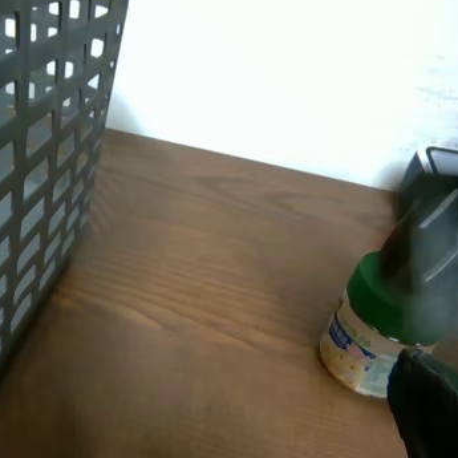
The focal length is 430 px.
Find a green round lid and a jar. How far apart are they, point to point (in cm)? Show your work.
Green round lid: at (381, 304), depth ~ 26.3 cm
Jar: at (369, 332), depth ~ 27.4 cm
Offset across the image ~ 2.0 cm
Depth offset = 27.4 - 26.3 = 1.1 cm
Distance = sqrt(offset across the image**2 + depth offset**2) = sqrt(2.0**2 + 1.1**2) = 2.3 cm
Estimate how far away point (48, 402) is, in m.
0.258
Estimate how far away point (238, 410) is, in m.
0.276
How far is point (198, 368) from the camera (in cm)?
29.9
